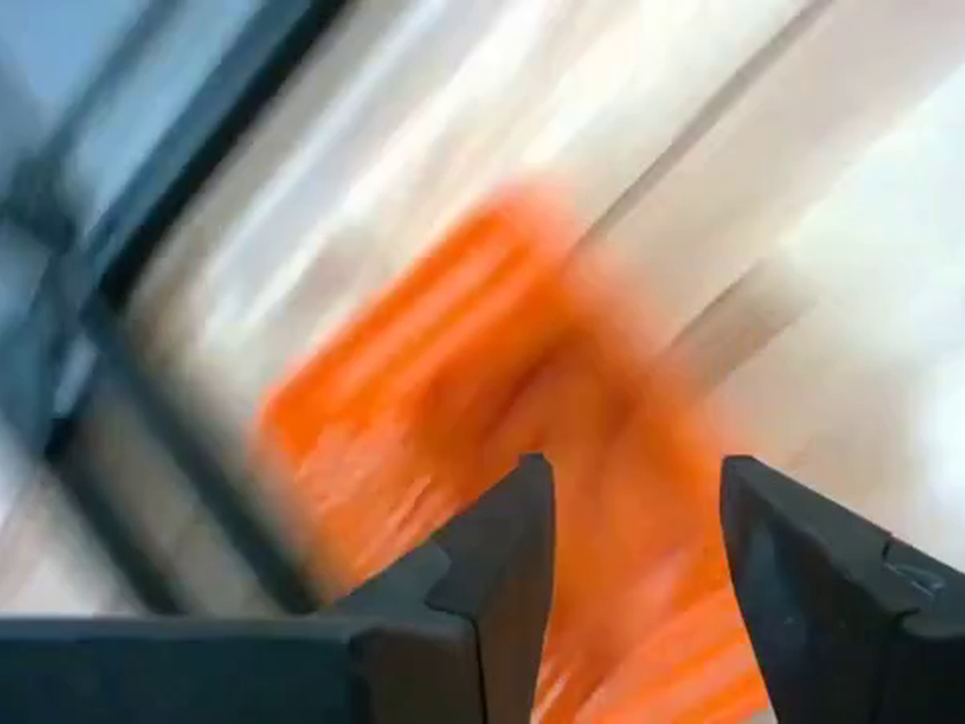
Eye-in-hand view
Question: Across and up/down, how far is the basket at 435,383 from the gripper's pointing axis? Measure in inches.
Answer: 2.6 inches left; 1.3 inches down

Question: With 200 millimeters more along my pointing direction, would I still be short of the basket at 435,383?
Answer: No

